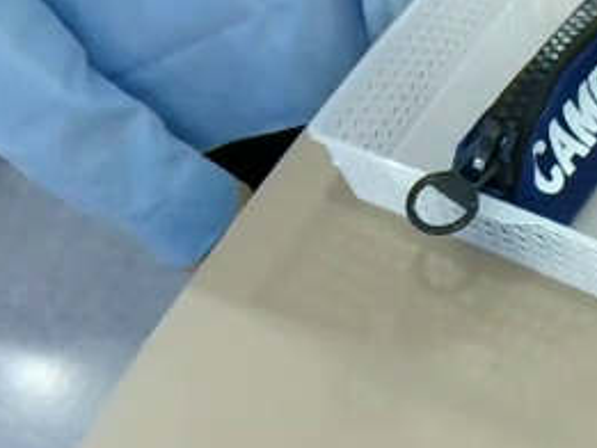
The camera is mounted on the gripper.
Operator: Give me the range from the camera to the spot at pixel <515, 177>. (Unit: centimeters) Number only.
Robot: 46.2
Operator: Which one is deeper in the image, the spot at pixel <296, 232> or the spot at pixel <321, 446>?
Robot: spot at pixel <296, 232>
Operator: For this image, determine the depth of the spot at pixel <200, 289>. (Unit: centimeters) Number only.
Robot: 56.3
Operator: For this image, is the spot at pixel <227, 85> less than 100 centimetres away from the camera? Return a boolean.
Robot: True
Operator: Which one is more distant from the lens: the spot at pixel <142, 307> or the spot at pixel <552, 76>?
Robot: spot at pixel <142, 307>
